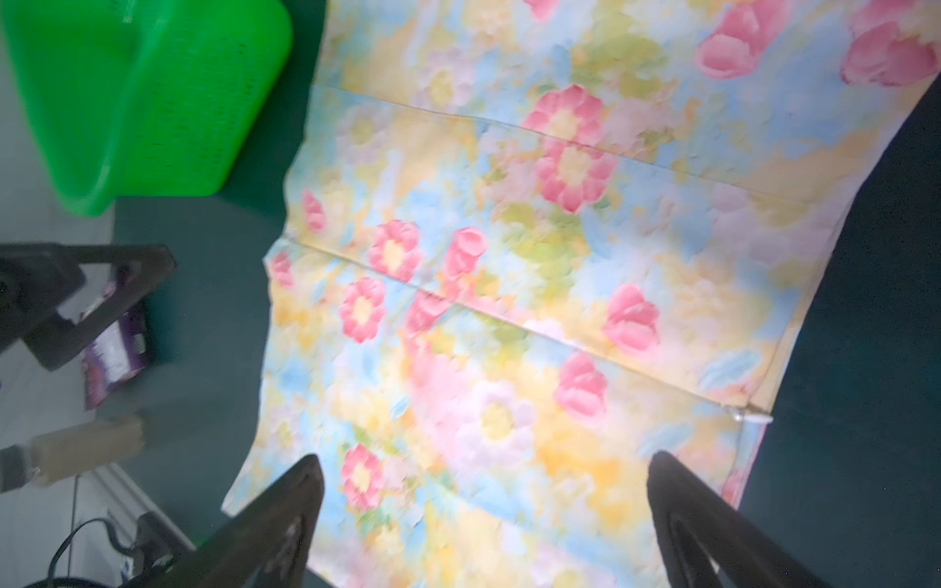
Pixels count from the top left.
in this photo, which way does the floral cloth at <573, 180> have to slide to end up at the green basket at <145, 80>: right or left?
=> left
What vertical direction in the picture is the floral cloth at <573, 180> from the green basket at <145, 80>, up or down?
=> down
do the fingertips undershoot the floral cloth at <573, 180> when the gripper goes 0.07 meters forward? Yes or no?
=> yes
